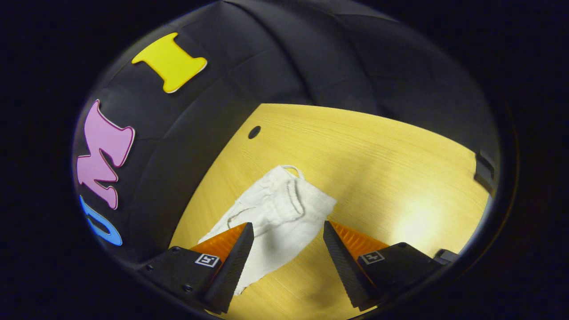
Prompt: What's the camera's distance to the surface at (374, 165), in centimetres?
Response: 17.6 centimetres

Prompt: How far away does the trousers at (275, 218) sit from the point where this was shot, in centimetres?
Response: 21.6 centimetres

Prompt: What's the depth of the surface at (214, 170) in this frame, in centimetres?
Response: 44.8 centimetres

